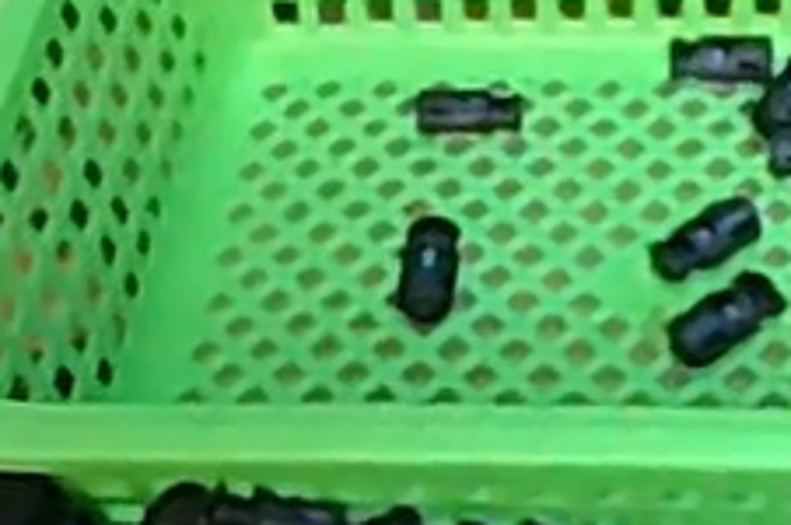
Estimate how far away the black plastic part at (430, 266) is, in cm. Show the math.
Edge pixels: (437, 216), (421, 329)
Physical size ≈ 2.8 cm
Size in pixels = √((437 − 421)² + (329 − 216)²) = 114 px
Focal length ≈ 2230 px
Distance from the camera = focal length × physical size ÷ size in pixels = 2230 × 2.8 ÷ 114 = 54.8 cm
